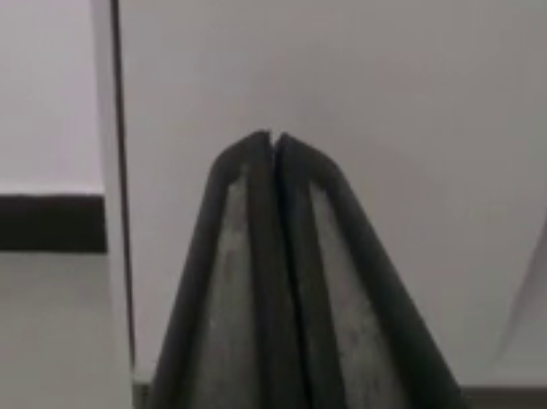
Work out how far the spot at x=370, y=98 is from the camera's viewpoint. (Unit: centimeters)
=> 49.4 centimeters
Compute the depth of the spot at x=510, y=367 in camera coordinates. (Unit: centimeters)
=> 70.4 centimeters
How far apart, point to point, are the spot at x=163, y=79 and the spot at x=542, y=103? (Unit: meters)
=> 0.214 meters
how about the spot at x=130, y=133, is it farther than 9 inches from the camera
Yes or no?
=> yes
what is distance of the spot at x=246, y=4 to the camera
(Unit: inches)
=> 17.5 inches
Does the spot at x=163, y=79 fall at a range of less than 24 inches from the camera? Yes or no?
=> yes
